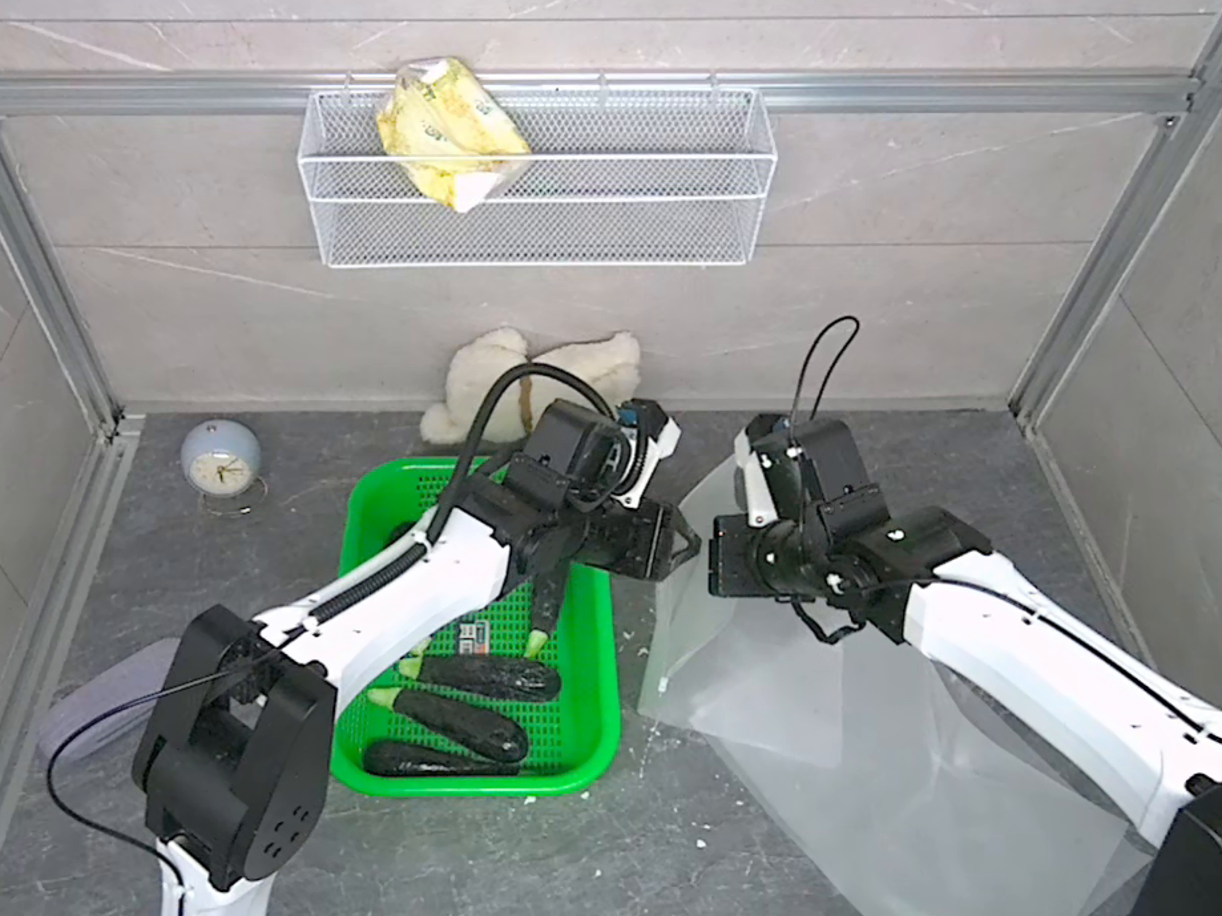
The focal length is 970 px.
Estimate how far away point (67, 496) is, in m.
1.214
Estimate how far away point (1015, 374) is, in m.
1.245
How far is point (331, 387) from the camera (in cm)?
126.0
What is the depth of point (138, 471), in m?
1.172
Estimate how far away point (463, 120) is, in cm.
89.1
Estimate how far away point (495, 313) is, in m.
1.164
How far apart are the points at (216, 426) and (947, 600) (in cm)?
79.4
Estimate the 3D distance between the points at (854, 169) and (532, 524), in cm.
61.3
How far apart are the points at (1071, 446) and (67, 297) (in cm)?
124.9
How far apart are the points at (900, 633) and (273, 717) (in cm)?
37.9
